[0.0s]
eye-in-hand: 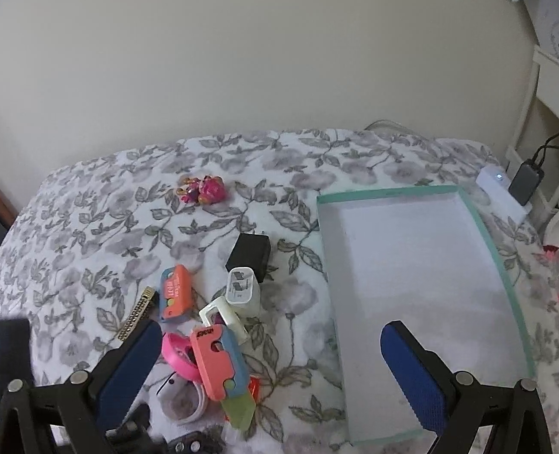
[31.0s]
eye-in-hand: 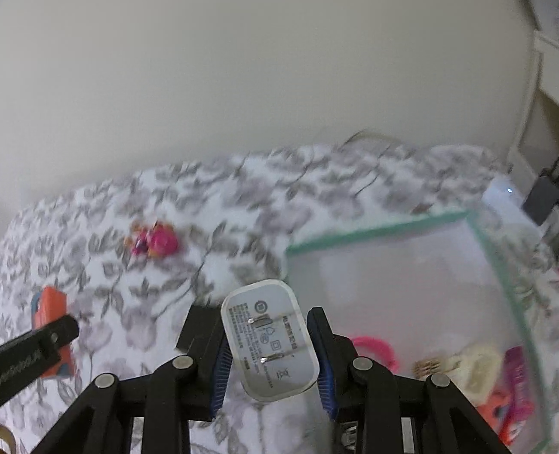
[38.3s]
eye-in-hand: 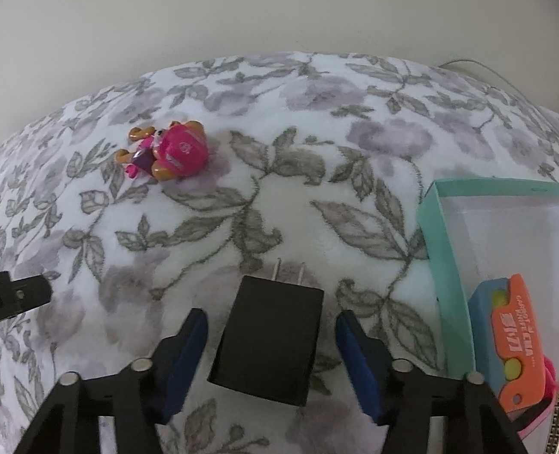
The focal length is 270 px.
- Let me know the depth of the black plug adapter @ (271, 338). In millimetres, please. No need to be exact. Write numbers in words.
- one hundred one millimetres
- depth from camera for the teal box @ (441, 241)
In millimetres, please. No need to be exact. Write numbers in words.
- one hundred eighteen millimetres
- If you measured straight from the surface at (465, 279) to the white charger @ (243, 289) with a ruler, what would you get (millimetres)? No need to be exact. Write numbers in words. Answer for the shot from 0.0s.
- two hundred seventy-six millimetres
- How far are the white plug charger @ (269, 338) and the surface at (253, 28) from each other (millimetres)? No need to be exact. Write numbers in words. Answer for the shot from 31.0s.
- four hundred thirteen millimetres
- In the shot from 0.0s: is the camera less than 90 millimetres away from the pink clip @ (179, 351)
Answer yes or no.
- no
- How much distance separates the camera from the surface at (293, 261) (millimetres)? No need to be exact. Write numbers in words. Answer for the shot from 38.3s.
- one hundred forty-six millimetres
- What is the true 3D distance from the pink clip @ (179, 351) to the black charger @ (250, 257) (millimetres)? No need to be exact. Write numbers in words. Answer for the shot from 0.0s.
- one hundred thirty-five millimetres
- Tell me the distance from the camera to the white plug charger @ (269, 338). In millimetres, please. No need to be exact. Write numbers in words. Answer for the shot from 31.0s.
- eighty-four millimetres
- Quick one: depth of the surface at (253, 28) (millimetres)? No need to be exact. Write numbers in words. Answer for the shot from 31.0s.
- three hundred seventeen millimetres
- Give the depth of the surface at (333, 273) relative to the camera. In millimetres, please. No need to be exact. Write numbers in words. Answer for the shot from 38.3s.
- one hundred forty millimetres
